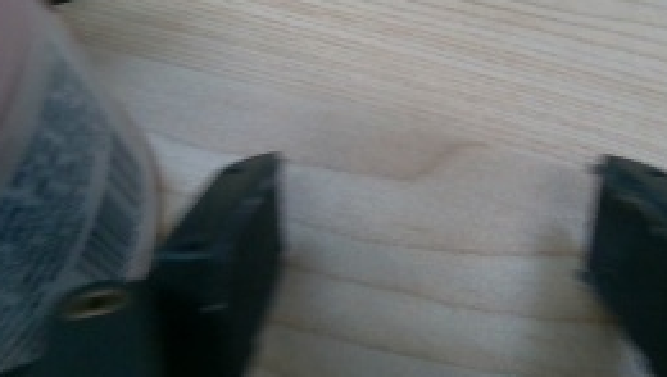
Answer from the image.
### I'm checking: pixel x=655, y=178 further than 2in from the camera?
yes

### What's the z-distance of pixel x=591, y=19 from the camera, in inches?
5.2in

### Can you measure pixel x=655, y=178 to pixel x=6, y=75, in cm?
9.0cm

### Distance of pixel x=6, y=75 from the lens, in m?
0.068m

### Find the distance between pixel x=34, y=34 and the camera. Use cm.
7.5cm

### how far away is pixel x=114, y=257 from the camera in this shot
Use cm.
9.4cm

